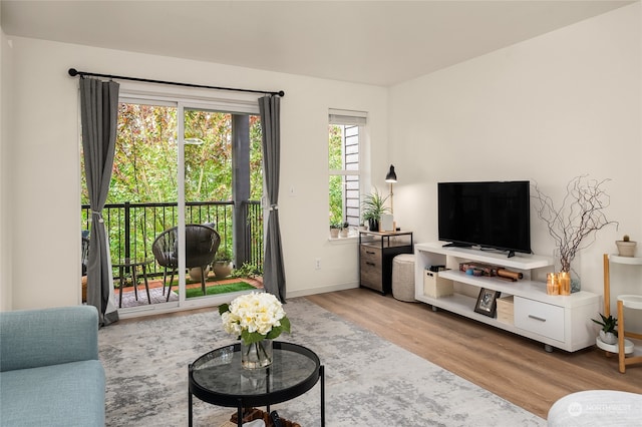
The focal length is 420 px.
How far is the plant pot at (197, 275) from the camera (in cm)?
447.3
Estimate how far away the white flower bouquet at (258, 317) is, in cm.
183.9
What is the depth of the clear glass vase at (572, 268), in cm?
342.4
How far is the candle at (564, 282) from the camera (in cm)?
317.4
